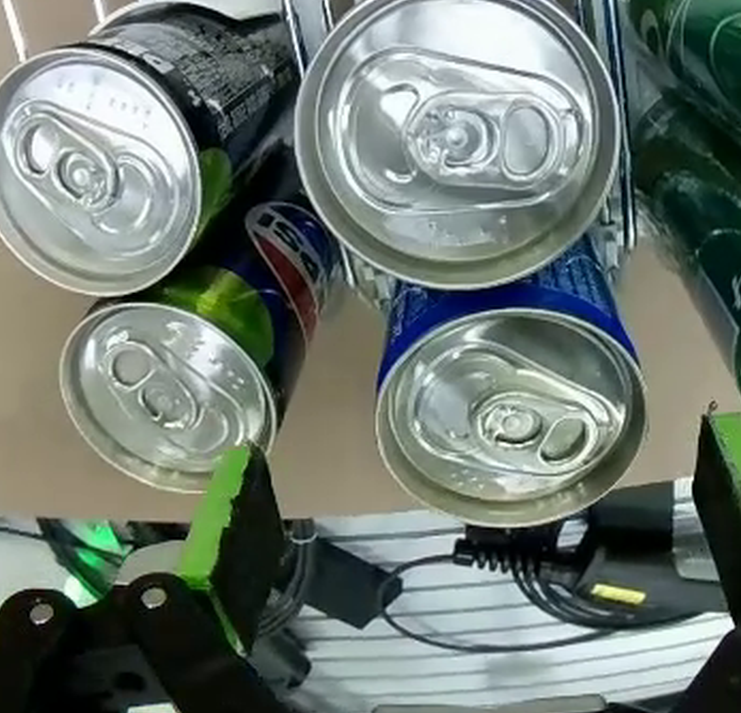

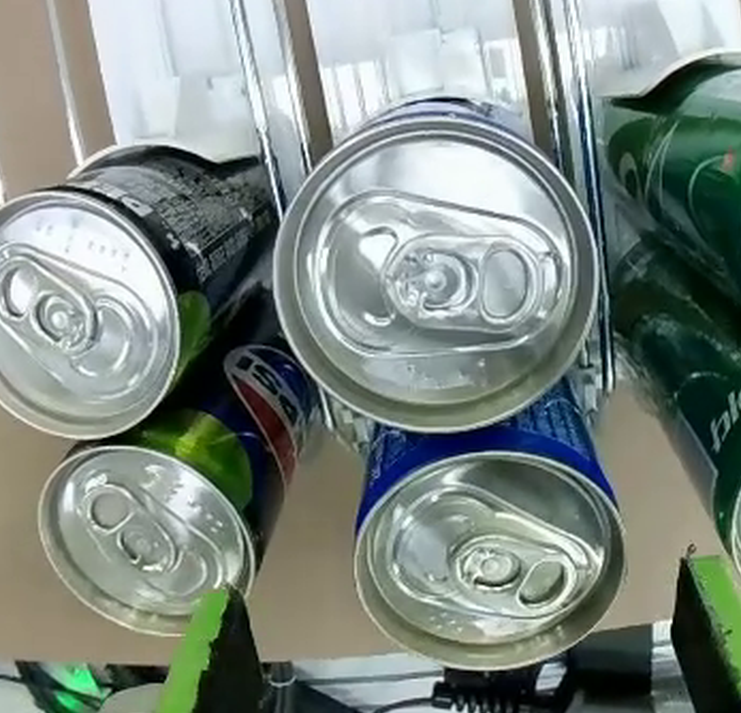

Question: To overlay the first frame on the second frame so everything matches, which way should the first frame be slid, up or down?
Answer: Down.

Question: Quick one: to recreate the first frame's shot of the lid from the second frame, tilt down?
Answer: Yes.

